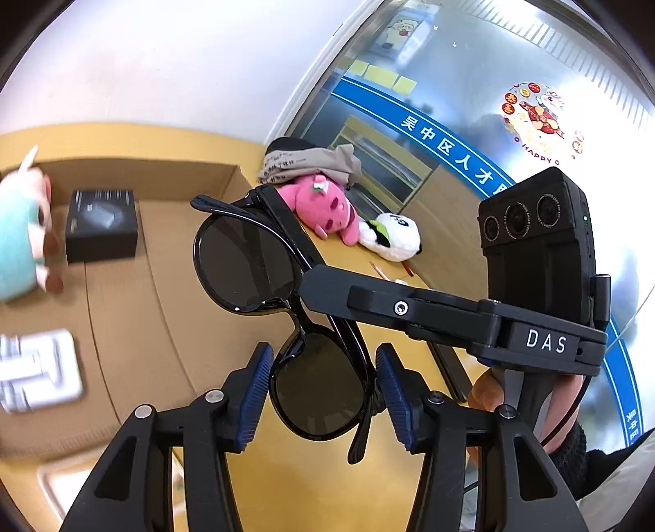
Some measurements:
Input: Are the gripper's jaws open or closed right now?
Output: Open
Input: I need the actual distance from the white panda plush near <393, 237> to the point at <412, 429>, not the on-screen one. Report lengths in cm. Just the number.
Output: 62.3
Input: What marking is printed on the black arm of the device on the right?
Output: White letters reading "DAS"
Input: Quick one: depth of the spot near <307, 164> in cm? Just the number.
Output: 60.9
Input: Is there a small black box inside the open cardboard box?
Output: Yes, a small black box sits inside the cardboard box.
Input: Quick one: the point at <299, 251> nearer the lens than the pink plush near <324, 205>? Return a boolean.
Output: True
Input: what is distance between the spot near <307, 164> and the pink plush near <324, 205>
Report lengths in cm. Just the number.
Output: 17.0
